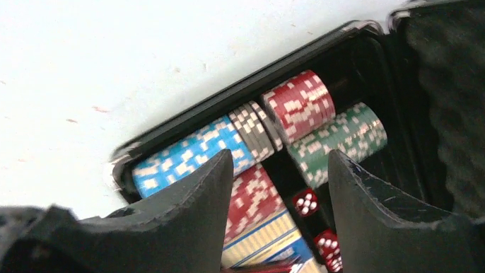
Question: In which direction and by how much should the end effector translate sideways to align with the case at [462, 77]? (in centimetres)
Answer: Right: 12.2 centimetres.

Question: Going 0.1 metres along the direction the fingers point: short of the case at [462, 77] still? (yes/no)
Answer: No.

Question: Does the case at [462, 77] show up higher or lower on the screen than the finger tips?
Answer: Higher.

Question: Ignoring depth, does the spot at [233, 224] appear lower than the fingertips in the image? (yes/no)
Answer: Yes.

